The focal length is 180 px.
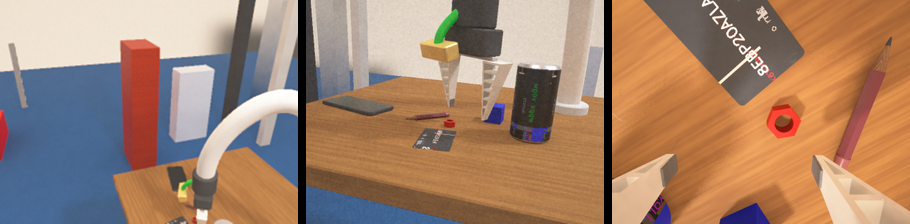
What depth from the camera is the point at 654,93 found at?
121 mm

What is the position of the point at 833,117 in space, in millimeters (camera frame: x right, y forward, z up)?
(51, 129, -4)

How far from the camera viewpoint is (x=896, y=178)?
0.145m

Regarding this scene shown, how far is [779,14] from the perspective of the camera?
109 millimetres

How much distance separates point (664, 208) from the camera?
0.137m

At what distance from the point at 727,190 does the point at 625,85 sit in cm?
10.2

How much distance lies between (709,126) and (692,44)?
0.175 feet

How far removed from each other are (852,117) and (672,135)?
124mm

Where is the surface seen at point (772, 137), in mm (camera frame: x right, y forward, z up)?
(8, 132, -18)

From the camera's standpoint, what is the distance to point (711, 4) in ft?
0.346

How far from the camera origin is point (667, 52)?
0.113 m

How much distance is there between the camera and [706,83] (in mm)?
120

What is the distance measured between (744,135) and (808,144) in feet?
0.154

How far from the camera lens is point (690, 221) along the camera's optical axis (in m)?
0.152

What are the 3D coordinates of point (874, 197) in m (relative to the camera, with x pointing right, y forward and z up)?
(0.040, 0.066, -0.031)

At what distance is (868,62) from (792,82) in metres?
0.051

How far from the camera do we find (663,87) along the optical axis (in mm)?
120

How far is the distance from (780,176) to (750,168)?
0.079 ft
